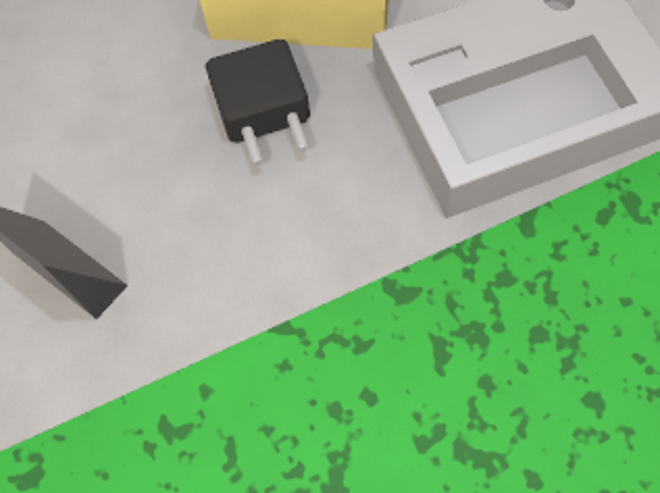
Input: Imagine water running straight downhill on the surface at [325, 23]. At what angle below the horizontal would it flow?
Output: 90°
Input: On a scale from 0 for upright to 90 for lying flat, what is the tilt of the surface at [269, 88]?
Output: 89°
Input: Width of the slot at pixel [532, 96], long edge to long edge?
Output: 1.4 inches
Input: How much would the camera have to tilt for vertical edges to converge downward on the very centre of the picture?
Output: 24°
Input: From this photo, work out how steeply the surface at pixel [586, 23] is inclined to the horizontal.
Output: 0°
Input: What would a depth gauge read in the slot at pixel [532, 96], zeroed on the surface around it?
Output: 0.5 inches
